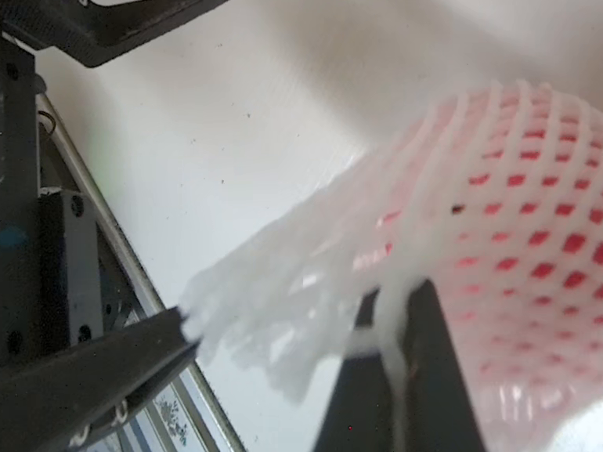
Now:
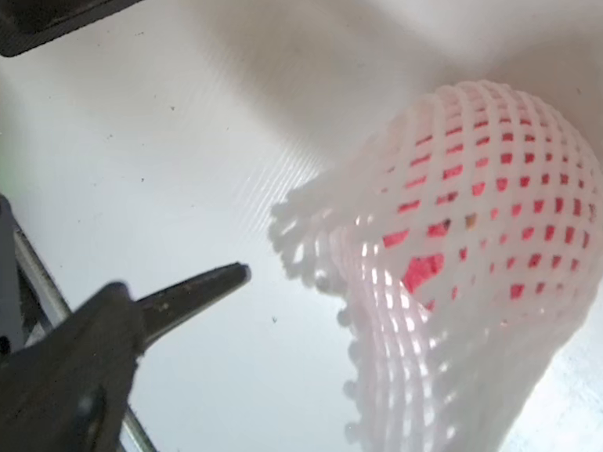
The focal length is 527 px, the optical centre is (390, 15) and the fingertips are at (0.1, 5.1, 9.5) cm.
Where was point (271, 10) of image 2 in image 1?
[341, 21]
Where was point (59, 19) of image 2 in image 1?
[132, 33]
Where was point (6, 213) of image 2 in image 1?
[95, 211]
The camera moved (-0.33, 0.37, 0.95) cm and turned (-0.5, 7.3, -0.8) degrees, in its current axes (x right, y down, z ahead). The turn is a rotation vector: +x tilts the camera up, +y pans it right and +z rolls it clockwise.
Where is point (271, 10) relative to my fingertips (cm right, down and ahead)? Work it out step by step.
In image 1: (341, 21)
Lens distortion: small
Without the rotation = (341, 21) rotated by (0.5, -7.3, 0.8) degrees = (272, 15)
Parallax in y = 15 − 10 = 5 px, too small to triangulate
Estimated depth ≈ 28.3 cm
Right of the camera = (x − centre x) × depth / focal length = (271 − 390) × 28.3 / 527 = -6.4 cm
Down from the camera = (y − centre y) × depth / focal length = (10 − 15) × 28.3 / 527 = -0.3 cm
Offset = (right, down, depth) − fingertips = (-6.4, -0.3, 28.3) − (0.1, 5.1, 9.5) = (-6.5, -5.4, 18.8) cm
If I closed now, would that point be between the fingertips? no
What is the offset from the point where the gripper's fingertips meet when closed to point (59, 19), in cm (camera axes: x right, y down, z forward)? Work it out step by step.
In image 1: (132, 33)
Lens distortion: small, but non-square pixels can throw off triangulation
Estimated depth ≈ 19.1 cm
Right of the camera = (x − centre x) × depth / focal length = (59 − 390) × 19.1 / 527 = -12.0 cm
Down from the camera = (y − centre y) × depth / focal length = (19 − 15) × 19.1 / 527 = 0.1 cm
Offset = (right, down, depth) − fingertips = (-12.0, 0.1, 19.1) − (0.1, 5.1, 9.5) = (-12.1, -5.0, 9.6) cm
If I closed now, would that point be between the fingertips? no
